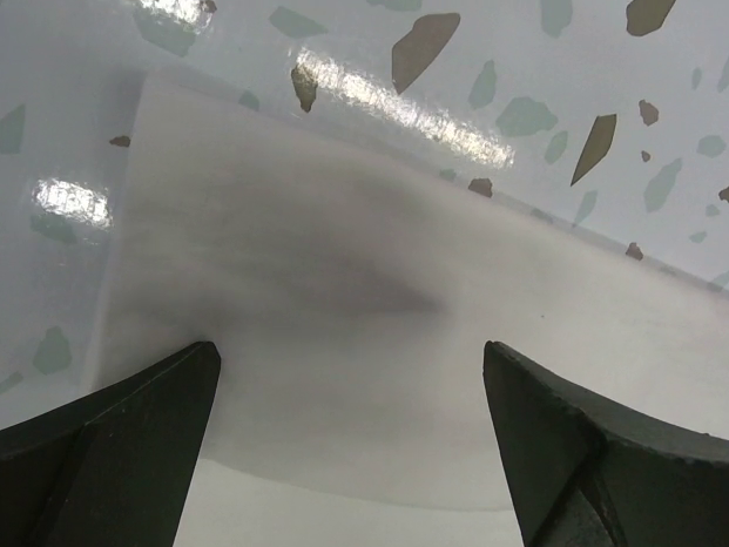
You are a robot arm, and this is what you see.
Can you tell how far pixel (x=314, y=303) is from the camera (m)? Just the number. 0.157
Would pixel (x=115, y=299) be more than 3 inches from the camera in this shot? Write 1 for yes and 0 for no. 1
